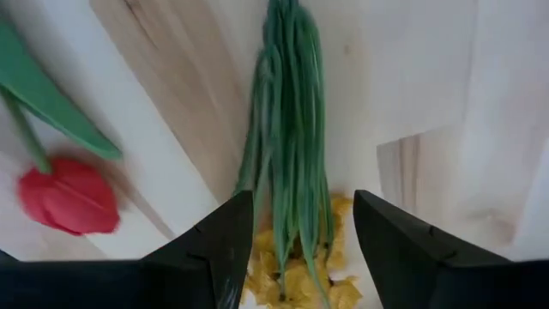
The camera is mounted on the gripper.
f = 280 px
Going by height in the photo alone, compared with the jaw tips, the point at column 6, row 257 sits lower.
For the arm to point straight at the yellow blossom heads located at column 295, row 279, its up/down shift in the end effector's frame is 6.6 cm down.
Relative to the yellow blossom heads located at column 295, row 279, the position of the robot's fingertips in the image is higher.
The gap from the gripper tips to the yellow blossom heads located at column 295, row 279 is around 7.2 cm.
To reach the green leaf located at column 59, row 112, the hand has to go left.
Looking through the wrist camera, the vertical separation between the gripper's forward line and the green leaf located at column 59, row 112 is 3.3 cm up.
